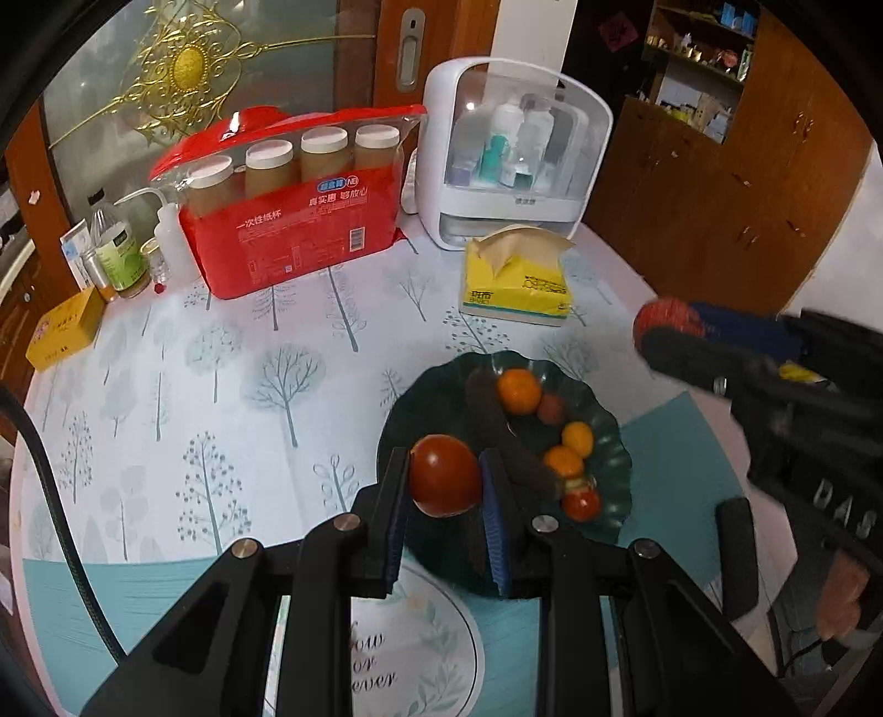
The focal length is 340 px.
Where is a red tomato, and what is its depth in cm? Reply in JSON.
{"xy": [445, 483], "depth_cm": 10.4}
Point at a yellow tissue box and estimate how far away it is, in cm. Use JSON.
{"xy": [516, 282], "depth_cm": 37.8}
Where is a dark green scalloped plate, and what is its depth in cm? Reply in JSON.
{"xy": [613, 469], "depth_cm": 28.9}
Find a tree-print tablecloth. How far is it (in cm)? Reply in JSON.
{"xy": [232, 386], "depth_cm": 31.7}
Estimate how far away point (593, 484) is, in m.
0.280
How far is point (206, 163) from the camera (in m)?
0.239
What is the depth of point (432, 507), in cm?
10.7
